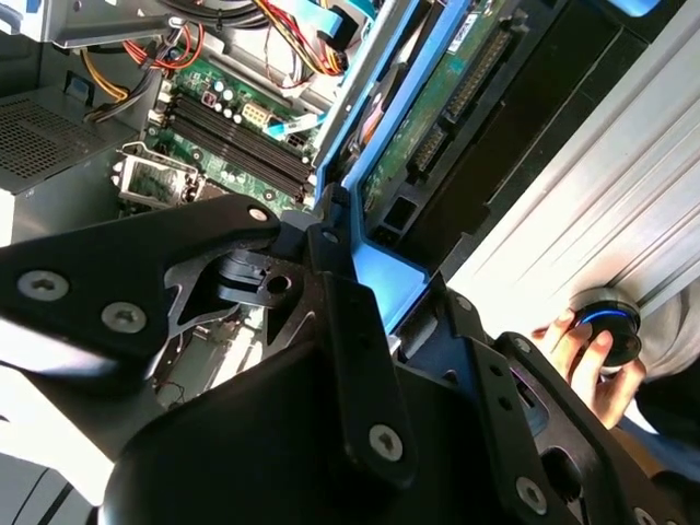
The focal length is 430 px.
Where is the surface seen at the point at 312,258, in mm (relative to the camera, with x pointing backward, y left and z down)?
(-106, 9, 0)

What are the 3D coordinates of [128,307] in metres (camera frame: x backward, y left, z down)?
(-0.069, 0.035, 0.008)

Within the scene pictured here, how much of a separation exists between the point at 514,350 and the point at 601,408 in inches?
16.62

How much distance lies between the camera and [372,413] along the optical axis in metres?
0.07

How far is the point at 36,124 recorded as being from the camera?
13.36 inches

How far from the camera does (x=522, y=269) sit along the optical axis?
432mm

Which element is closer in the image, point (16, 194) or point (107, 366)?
point (107, 366)

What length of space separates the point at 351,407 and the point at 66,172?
1.112ft

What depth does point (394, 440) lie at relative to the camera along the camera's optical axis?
0.215 ft

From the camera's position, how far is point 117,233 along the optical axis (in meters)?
0.08

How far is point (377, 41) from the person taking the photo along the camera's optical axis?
20.9cm

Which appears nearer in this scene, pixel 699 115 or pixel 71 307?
pixel 71 307

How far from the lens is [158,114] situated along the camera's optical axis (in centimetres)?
36.3

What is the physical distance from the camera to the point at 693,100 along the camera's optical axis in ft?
1.10

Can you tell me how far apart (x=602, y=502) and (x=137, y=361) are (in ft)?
0.29

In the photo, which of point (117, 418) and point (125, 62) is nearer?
point (117, 418)
